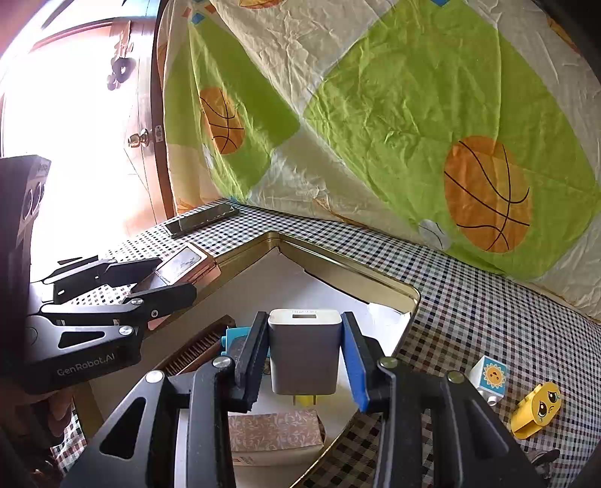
distance from camera to pixel (199, 389)? Tell me briefly.
Answer: The range from the camera to pixel (199, 389) is 2.4 inches.
How far are pixel (199, 389) and pixel (220, 200) from each other? Tell me briefly.
Answer: Between pixel (199, 389) and pixel (220, 200), the distance is 22.4 inches.
Hey, which is nearer the camera, pixel (461, 130) or pixel (214, 132)? Tell me briefly.
Answer: In the comparison between pixel (461, 130) and pixel (214, 132), the closer to the camera is pixel (461, 130).
Check which of pixel (121, 282) and pixel (236, 243) is farther from the camera. Tell me briefly.
Answer: Ranking pixel (121, 282) and pixel (236, 243) by depth, the farther comes out as pixel (236, 243).
how far away is pixel (208, 100) from the camera in this shot
Tell me briefly.
Answer: Seen from the camera, pixel (208, 100) lies at a depth of 15.3 inches.
Is pixel (220, 200) less than 50 inches away from where the picture was taken?
Answer: Yes
